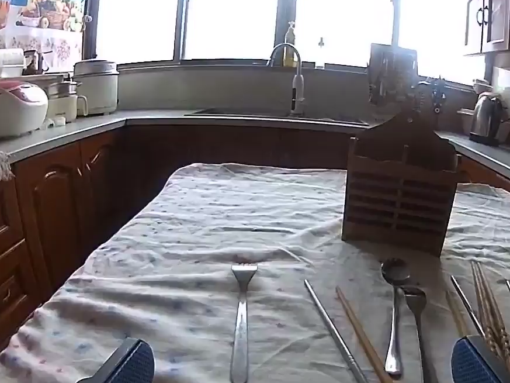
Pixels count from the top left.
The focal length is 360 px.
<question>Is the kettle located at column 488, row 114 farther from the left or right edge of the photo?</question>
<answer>left</answer>
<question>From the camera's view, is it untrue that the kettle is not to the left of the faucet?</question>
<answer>no</answer>
